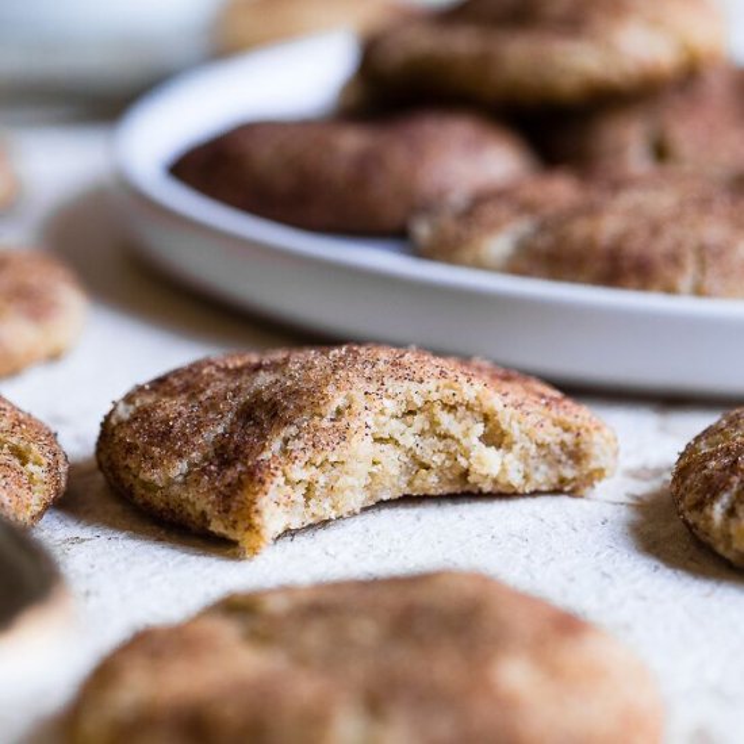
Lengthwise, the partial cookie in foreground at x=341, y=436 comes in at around 72 millimetres.
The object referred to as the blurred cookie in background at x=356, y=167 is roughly 72 millimetres long.
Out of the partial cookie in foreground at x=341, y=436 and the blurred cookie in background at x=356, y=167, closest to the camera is the partial cookie in foreground.
